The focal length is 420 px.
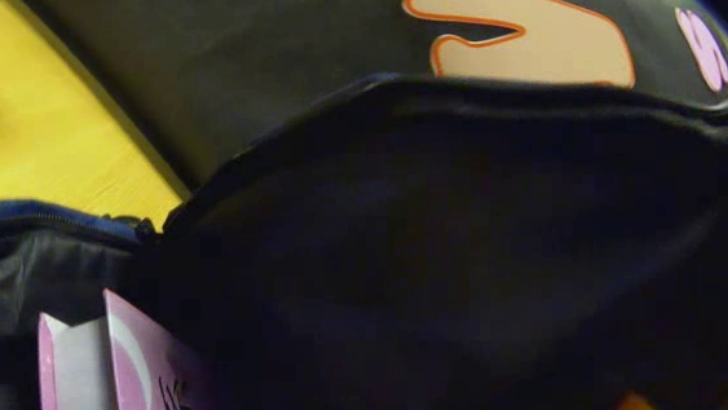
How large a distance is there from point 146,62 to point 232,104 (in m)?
0.104

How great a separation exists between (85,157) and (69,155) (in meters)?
0.020

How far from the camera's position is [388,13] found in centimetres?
37.0

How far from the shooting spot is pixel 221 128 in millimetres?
422

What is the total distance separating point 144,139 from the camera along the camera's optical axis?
0.425 m

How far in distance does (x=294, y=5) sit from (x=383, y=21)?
8.4cm

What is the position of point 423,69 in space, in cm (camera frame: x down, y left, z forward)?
(-15.9, -7.2, 41.2)

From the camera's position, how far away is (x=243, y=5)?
349 mm

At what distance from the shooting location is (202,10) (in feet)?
1.140

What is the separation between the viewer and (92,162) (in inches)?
13.27

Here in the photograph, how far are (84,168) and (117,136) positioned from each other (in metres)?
0.075

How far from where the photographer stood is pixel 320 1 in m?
0.355

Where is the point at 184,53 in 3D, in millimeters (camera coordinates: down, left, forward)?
(-183, 160, 370)

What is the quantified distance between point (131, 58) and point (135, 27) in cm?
4.1

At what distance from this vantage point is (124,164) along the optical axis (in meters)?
0.379

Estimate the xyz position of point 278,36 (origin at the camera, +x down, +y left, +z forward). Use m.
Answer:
(-0.188, 0.065, 0.372)

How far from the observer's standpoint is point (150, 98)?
39.7 centimetres
